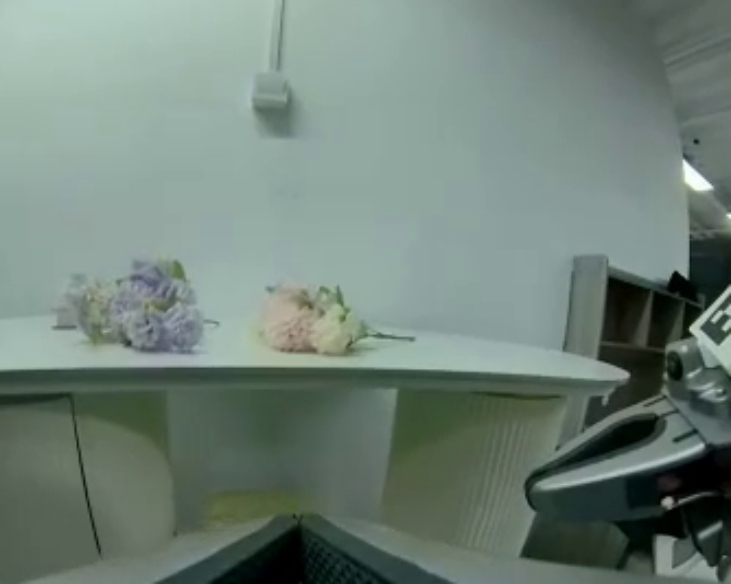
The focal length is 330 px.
Tell me the distance between the camera and the spot at (511, 232).
[A] 0.981 meters
[B] 0.468 meters
Answer:
A
So how far is the spot at (110, 73) from the spot at (486, 545)?
[A] 1.861 meters
[B] 2.654 meters
[C] 1.305 meters
Answer:
C
Depth of the spot at (110, 73) from the viewer?
[A] 1.816 meters
[B] 1.080 meters
[C] 0.382 meters
[D] 0.643 meters
Answer:
D
nearer the camera? the spot at (546, 165) or the spot at (486, 545)
[A] the spot at (486, 545)
[B] the spot at (546, 165)
Answer:
A
I want to know how far the spot at (270, 152) is from the camera.
[A] 0.368 meters
[B] 0.770 meters
[C] 0.176 meters
Answer:
B
